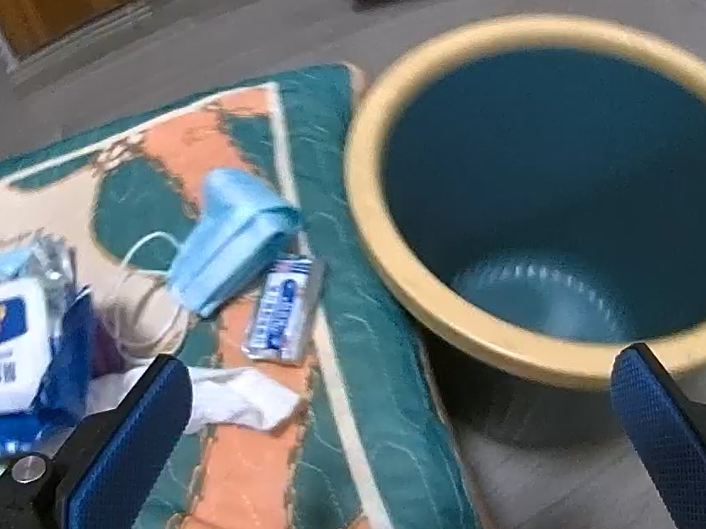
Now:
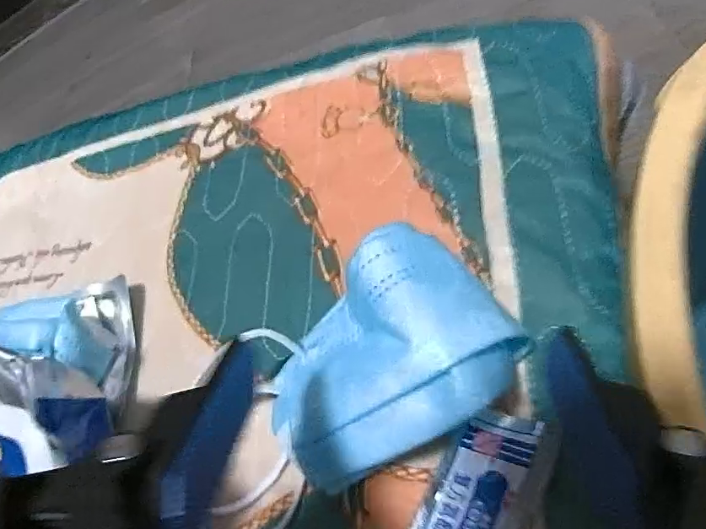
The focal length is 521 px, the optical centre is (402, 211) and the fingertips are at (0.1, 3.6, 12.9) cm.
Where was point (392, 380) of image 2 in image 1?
[228, 228]
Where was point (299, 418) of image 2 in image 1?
[182, 274]
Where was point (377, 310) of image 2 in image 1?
[218, 200]
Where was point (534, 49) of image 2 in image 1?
[309, 82]
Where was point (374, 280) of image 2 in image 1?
[215, 187]
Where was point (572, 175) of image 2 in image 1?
[327, 144]
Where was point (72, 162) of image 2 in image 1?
[6, 185]
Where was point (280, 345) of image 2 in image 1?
[168, 241]
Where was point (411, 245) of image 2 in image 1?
[235, 172]
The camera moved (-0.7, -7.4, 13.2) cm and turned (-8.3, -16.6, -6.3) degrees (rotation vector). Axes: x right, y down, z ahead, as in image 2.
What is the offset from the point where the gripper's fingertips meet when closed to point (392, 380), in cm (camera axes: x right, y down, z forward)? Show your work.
In image 1: (228, 228)
Lens distortion: small
With the camera's turn undone = (228, 228) rotated by (8.3, 16.6, 6.3) degrees = (388, 143)
Parallax in y = 143 - 380 = -237 px
Pixels from centre = 143 - 211 = -68 px
Depth = (focal length × move down - pixels from centre × move ahead) / parallax = (521 × (-7.4) - (-68) × 13.2) / (-237) = (-3855.4 - (-897.6)) / (-237) = -2957.8 / (-237) = 12.5 cm
Right of the camera ≈ -0.2 cm
Down from the camera ≈ 4.2 cm
Offset = (right, down, depth) - fingertips = (-0.2, 4.2, 12.5) - (0.1, 3.6, 12.9) = (-0.3, 0.6, -0.4) cm
Between the fingers? yes
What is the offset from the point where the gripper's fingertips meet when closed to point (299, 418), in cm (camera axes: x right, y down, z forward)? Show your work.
In image 1: (182, 274)
Lens distortion: large, but it mostly cancels out here
With the camera's turn undone = (182, 274) rotated by (8.3, 16.6, 6.3) degrees = (344, 181)
Parallax in y = 181 - 418 = -237 px
Pixels from centre = 181 - 211 = -30 px
Depth = (focal length × move down - pixels from centre × move ahead) / parallax = (521 × (-7.4) - (-30) × 13.2) / (-237) = (-3855.4 - (-396)) / (-237) = -3459.4 / (-237) = 14.6 cm
Right of the camera ≈ -3.1 cm
Down from the camera ≈ 6.2 cm
Offset = (right, down, depth) - fingertips = (-3.1, 6.2, 14.6) - (0.1, 3.6, 12.9) = (-3.2, 2.6, 1.7) cm
Between the fingers? no
